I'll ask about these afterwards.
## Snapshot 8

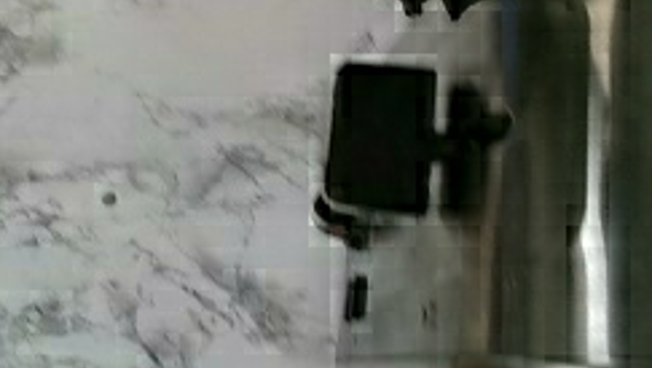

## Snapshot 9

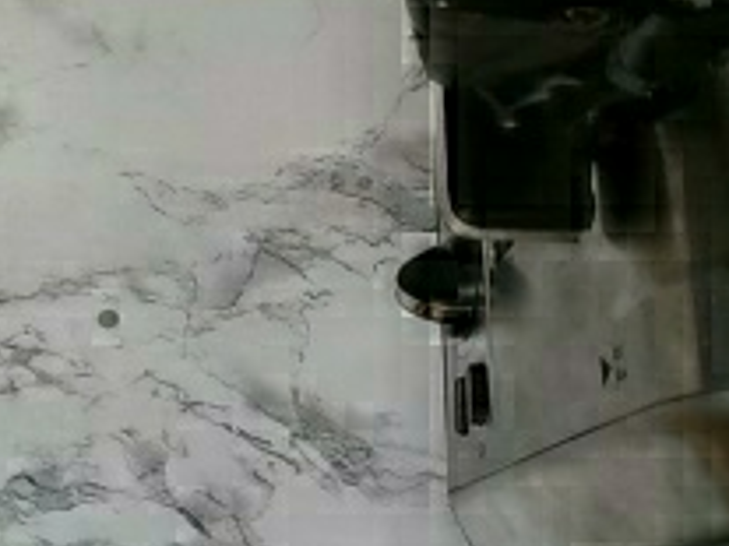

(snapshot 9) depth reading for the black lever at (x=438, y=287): 28.6 cm
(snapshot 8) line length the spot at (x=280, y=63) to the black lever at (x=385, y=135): 17.1 cm
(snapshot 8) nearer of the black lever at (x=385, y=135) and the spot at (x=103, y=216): The black lever at (x=385, y=135)
